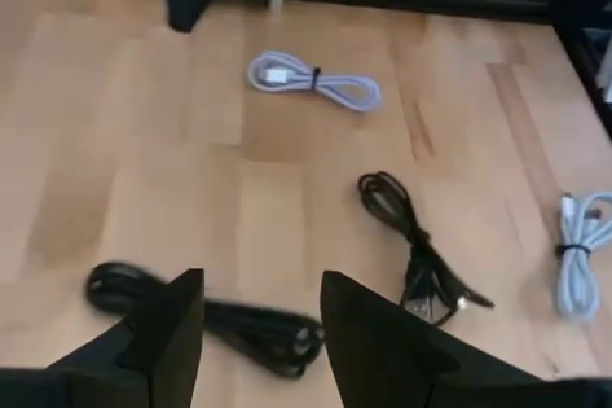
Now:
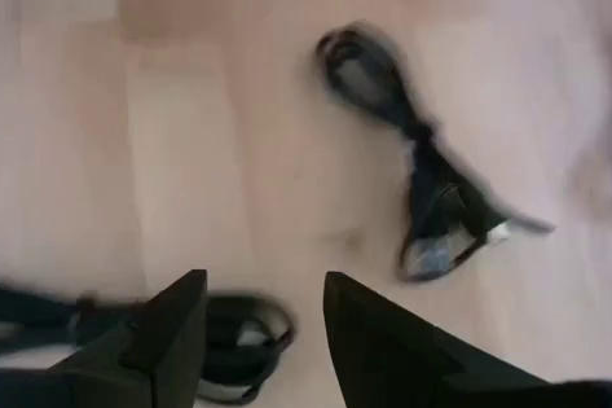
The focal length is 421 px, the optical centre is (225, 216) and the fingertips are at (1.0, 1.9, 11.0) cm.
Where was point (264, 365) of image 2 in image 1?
[309, 354]
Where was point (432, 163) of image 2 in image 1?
[421, 254]
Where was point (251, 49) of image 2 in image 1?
[318, 176]
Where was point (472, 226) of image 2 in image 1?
[445, 300]
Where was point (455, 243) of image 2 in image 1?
[433, 305]
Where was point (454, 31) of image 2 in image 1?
[445, 187]
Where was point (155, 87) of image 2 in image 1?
[259, 187]
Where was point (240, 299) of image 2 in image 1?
[294, 315]
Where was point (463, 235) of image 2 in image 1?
[440, 304]
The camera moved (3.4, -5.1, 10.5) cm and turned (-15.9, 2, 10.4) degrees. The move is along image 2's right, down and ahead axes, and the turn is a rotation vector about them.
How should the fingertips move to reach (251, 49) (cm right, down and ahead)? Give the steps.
Match in image 1: (318, 176)
Lens distortion: small
Without the rotation = (318, 176) rotated by (15.9, -2, -10.4) degrees = (289, 37)
Parallax in x = 289 − 251 = 38 px
Pixels from centre = 289 − 225 = 64 px
Depth = (focal length × move right − pixels from centre × move ahead) ÷ parallax = (421 × 3.4 − 64 × 10.5) ÷ 38 = (1431.4 − 672) ÷ 38 = 759.4 ÷ 38 = 20.0 cm
Right of the camera = (x − centre x) × depth ÷ focal length = (251 − 225) × 20.0 ÷ 421 = 1.2 cm
Down from the camera = (y − centre y) × depth ÷ focal length = (49 − 216) × 20.0 ÷ 421 = -7.9 cm
Offset = (right, down, depth) − fingertips = (1.2, -7.9, 20.0) − (1.0, 1.9, 11.0) = (0.2, -9.8, 9.0) cm
If I closed now, would that point be between the fingertips? no
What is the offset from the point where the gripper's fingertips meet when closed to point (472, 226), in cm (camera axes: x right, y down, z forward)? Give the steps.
Match in image 1: (445, 300)
Lens distortion: small
Without the rotation = (445, 300) rotated by (15.9, -2, -10.4) degrees = (427, 143)
Parallax in y = 143 − 226 = -83 px
Pixels from centre = 143 − 216 = -73 px
Depth = (focal length × move down − pixels from centre × move ahead) ÷ parallax = (421 × (-5.1) − (-73) × 10.5) ÷ (-83) = (-2147.1 − (-766.5)) ÷ (-83) = -1380.6 ÷ (-83) = 16.6 cm
Right of the camera ≈ 9.9 cm
Down from the camera ≈ 0.4 cm
Offset = (right, down, depth) − fingertips = (9.9, 0.4, 16.6) − (1.0, 1.9, 11.0) = (8.9, -1.5, 5.6) cm
If I closed now, would that point be between the fingertips? no
